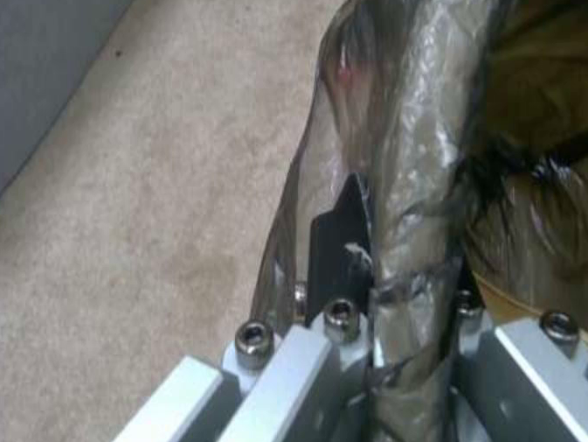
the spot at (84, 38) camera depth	713 millimeters
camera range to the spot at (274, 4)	808 millimeters
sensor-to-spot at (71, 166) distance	630 millimeters
